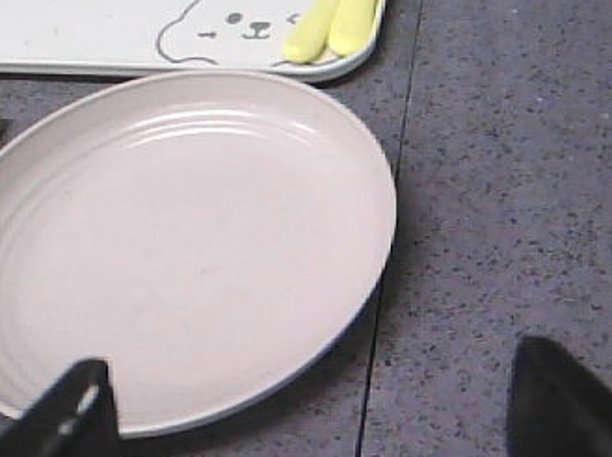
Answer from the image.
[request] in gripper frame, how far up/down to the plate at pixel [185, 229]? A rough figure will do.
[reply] down: 4 inches
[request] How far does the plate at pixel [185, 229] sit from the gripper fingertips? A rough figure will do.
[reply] about 12 inches
